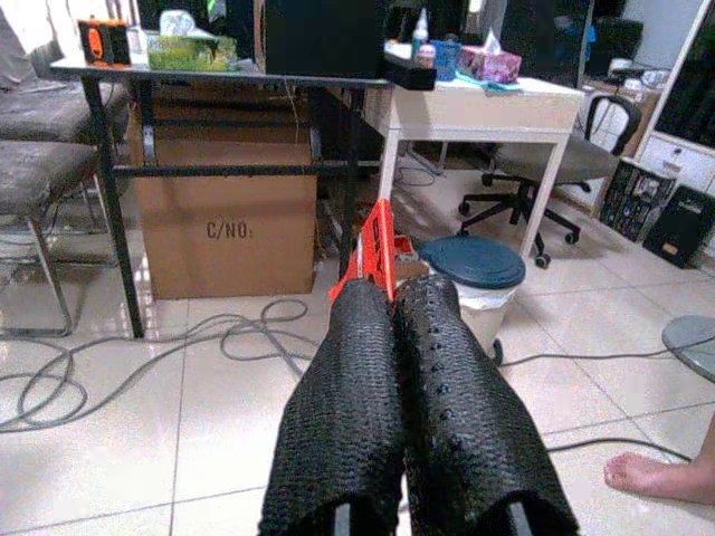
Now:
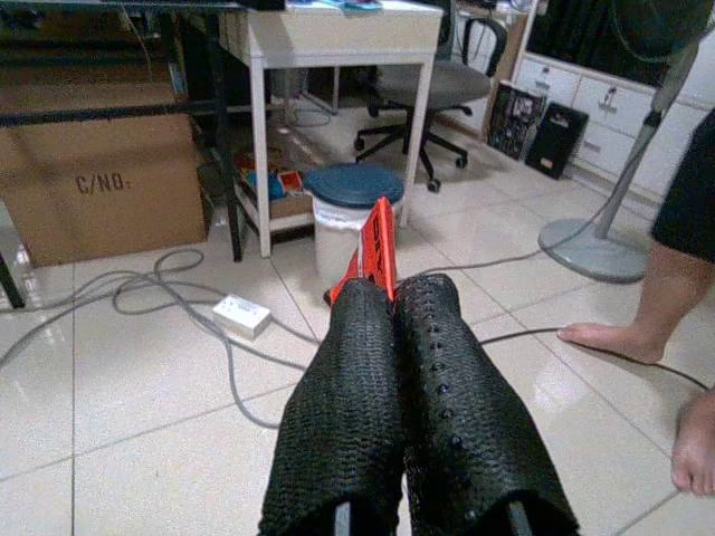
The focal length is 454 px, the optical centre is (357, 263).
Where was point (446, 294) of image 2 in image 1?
on the gripper
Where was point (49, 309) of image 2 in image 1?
[164, 344]
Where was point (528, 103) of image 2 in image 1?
[654, 183]
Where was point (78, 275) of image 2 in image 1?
[192, 313]
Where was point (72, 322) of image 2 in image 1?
[182, 359]
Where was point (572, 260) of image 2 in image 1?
[705, 367]
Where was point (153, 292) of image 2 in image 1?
[258, 339]
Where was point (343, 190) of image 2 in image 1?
[460, 264]
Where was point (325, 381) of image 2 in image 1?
on the gripper
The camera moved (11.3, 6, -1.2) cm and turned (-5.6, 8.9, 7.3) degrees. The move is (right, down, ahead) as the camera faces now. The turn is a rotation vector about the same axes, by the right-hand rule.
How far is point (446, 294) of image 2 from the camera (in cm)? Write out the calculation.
Same point in image 1: it moves with the camera, so can't triangulate
Estimated depth ≈ 8.4 cm
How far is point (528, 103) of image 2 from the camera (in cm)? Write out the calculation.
Same point in image 1: (654, 183)
Lens distortion: small
Without the rotation = (654, 183) rotated by (5.6, -8.9, -7.3) degrees = (554, 114)
Parallax in x = 554 - 528 = 26 px
Pixels from centre = 554 - 357 = 197 px
Depth = (focal length × move right - pixels from centre × move ahead) / parallax = (454 × 11.3 - 197 × (-1.2)) / 26 = (5130.2 - (-236.4)) / 26 = 5366.6 / 26 = 206.4 cm
